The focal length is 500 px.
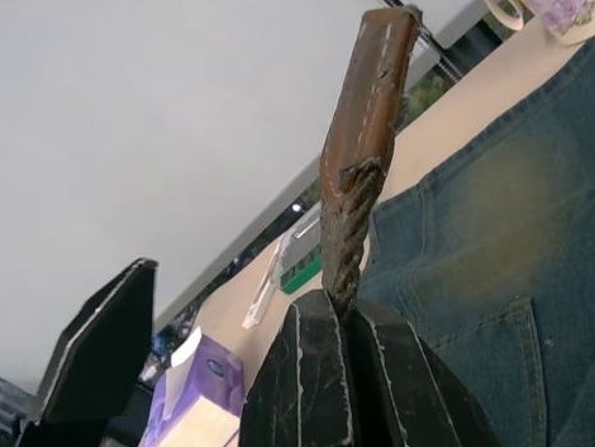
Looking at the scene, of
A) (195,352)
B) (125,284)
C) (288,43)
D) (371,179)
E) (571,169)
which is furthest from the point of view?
(288,43)

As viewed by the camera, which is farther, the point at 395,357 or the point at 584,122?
the point at 584,122

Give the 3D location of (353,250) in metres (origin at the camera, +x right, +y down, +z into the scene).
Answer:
(0.011, 0.005, 0.092)

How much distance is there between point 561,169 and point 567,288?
0.310 feet

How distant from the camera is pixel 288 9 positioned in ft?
2.26

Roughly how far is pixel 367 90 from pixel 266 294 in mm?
563

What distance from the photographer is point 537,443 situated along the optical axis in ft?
0.71

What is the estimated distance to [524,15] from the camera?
38.8 cm

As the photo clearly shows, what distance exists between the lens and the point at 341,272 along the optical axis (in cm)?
9.3

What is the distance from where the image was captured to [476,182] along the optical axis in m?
0.39

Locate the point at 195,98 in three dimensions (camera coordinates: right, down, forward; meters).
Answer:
(-0.159, -0.195, 0.796)

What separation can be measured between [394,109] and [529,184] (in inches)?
10.95

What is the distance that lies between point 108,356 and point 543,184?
28.5 cm

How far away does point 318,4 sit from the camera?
67.2cm

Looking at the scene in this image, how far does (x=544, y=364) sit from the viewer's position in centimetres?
23.9

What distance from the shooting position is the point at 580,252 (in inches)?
10.25

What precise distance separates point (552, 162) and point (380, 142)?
28.1cm

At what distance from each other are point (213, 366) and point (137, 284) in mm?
391

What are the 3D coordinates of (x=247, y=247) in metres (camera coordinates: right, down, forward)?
(-0.091, 0.047, 0.923)

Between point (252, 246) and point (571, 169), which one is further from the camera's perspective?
point (252, 246)

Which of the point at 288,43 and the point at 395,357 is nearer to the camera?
the point at 395,357

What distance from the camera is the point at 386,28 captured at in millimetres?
98

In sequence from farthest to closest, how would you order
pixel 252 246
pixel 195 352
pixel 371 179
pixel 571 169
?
pixel 252 246 → pixel 195 352 → pixel 571 169 → pixel 371 179
